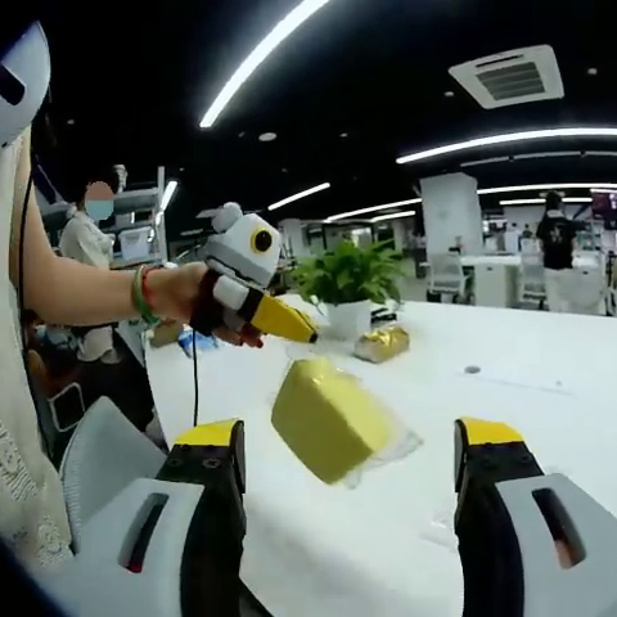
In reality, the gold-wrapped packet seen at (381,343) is 9 cm wide.
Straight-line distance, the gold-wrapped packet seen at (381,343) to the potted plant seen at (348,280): 22 cm.
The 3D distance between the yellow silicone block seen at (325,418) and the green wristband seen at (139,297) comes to 25 cm.
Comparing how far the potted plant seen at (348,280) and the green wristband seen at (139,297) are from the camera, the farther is the potted plant.
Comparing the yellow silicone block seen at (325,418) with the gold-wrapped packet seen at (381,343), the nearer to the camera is the yellow silicone block.
